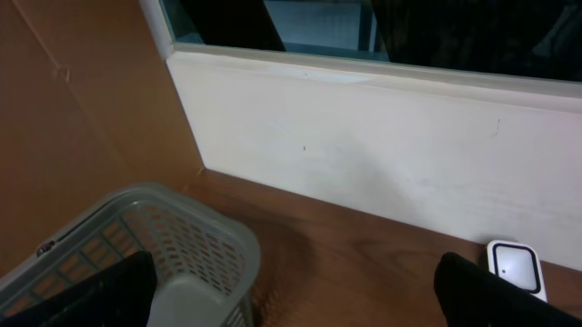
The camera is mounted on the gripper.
In terms of distance to the camera, between the spot at pixel (444, 164) and the spot at pixel (476, 16) the larger belongs to the spot at pixel (444, 164).
Seen from the camera, the spot at pixel (217, 120) lies at a depth of 769 mm.
The nearer to the camera, of the spot at pixel (261, 154) and the spot at pixel (425, 179), is the spot at pixel (425, 179).
The z-distance from the camera to the spot at pixel (329, 159) is 700 mm.
Measured in 3D, the distance from the spot at pixel (205, 77) to the spot at pixel (261, 154) is 237 mm.
The distance from the camera to the spot at pixel (205, 77) comes out to 686 mm.
